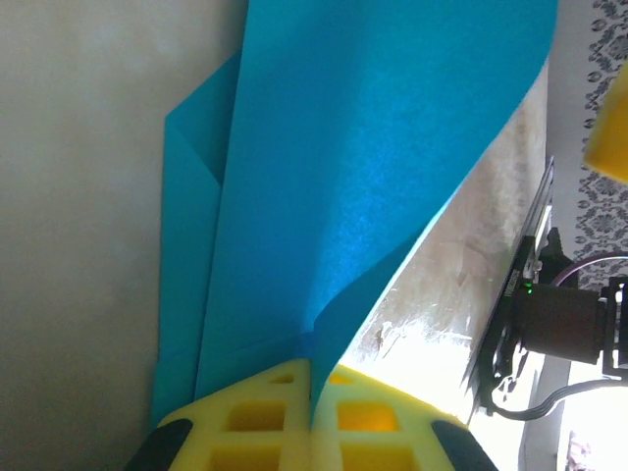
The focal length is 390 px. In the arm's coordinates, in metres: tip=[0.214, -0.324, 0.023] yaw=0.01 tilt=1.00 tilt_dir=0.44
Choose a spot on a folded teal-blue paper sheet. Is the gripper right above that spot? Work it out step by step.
Folded teal-blue paper sheet: at (373, 147)
Spot straight below the gripper: (280, 369)
Error right in the image ≈ -0.005 m (measured in the arm's xy plane; from this camera angle, the point appears right of the landing spot)
Error up in the image ≈ 0.053 m
Image right, in the arm's axes = (cos(yaw), sin(yaw)) = (cos(0.01), sin(0.01)) = (1.000, 0.010)
Image up, in the arm's axes = (-sin(yaw), cos(yaw)) = (-0.010, 1.000)
Move = error right × image right + error up × image up = -0.005 × (1.000, 0.010) + 0.053 × (-0.010, 1.000) = (-0.006, 0.053) m
New position = tip + move = (0.214, -0.324) + (-0.006, 0.053) = (0.208, -0.271) m
Length of the move = √((-0.006)² + 0.053²) = 0.053 m
Lined up (within 0.02 m)? 0.053 ≥ 0.02, so no
